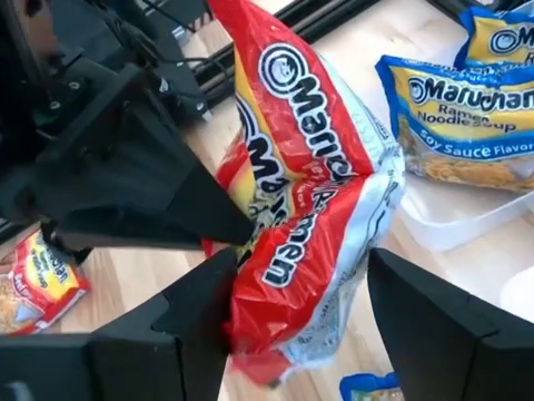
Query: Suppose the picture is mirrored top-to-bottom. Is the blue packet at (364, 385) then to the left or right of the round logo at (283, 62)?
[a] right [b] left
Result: a
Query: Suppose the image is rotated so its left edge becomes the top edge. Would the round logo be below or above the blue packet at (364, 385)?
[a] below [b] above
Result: b
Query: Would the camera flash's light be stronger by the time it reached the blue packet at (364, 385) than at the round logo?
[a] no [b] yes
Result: a
